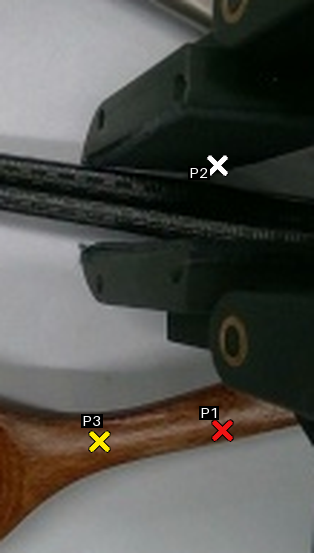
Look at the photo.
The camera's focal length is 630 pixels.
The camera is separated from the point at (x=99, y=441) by 11.0 cm.
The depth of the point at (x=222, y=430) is 10.9 cm.
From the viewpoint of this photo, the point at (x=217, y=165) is 9.2 cm away.
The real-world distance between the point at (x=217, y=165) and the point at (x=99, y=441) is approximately 5.2 cm.
